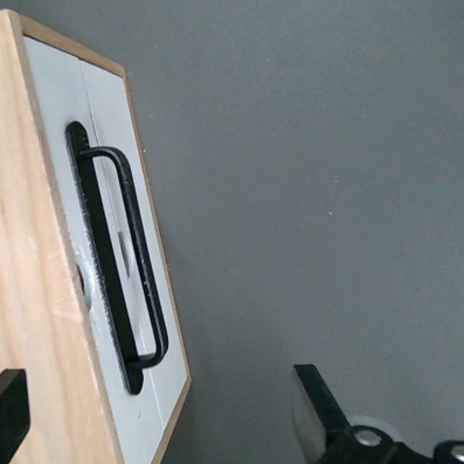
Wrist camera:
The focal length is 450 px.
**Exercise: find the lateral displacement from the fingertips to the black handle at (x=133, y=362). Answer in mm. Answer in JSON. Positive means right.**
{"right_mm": -32}

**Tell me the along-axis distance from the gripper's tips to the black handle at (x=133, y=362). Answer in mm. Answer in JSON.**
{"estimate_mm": 165}

